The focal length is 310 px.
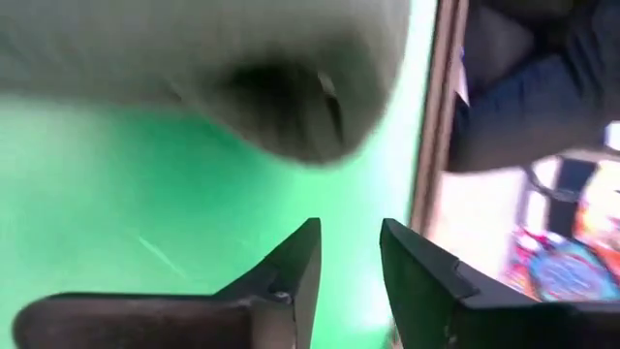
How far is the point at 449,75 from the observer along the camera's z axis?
170 mm

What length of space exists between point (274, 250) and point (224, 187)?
55 millimetres

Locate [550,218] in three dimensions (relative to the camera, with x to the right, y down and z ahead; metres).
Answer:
(1.319, 0.226, 1.719)

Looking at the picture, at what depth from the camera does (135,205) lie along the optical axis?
0.364 ft

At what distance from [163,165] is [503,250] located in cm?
194.9

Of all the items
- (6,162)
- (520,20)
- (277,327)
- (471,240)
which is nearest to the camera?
(277,327)

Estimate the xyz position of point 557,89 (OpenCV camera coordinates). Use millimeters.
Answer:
(428, -154, 542)

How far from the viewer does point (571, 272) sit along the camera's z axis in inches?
63.15

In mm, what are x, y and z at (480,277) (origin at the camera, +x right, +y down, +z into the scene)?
(35, 21, 64)

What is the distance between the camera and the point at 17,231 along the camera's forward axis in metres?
0.10

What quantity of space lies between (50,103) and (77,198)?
3.1cm

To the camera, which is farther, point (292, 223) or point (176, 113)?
point (292, 223)

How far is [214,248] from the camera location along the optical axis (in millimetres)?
127

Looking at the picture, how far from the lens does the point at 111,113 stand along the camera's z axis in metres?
0.10

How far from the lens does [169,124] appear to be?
4.40 inches

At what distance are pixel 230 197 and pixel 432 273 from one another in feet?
0.28

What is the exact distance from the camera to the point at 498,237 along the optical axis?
1.64 m

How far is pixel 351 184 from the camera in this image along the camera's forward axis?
0.504ft

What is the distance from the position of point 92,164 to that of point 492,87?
0.65 metres

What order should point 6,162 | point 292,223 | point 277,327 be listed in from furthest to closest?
1. point 292,223
2. point 6,162
3. point 277,327

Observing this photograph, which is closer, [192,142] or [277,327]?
[277,327]

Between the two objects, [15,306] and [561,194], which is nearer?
[15,306]

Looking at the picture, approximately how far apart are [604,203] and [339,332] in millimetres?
2026
